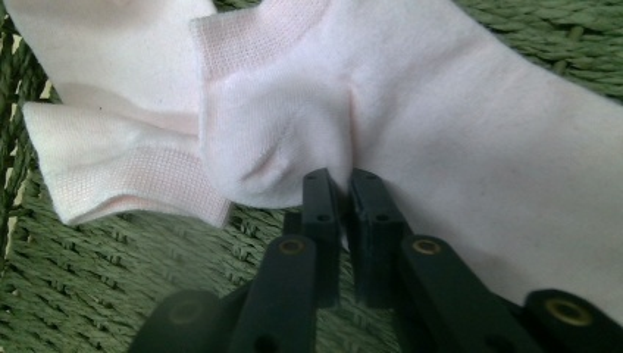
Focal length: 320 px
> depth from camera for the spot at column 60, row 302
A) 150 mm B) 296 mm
A)
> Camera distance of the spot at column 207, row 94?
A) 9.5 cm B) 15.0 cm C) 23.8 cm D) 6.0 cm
A)
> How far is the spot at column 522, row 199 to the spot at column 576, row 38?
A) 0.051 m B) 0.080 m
A)
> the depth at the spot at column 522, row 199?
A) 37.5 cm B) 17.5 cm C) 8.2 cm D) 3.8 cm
C)
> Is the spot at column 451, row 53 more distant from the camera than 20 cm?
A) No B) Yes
A)
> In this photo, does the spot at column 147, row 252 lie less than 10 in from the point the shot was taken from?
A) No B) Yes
B)
